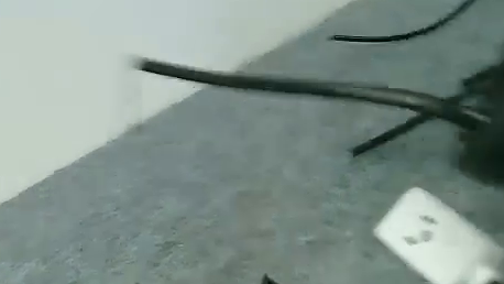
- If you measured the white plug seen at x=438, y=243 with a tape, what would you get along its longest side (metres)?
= 0.055
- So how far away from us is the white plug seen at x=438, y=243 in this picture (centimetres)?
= 22.5
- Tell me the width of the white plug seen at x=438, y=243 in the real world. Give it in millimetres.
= 32
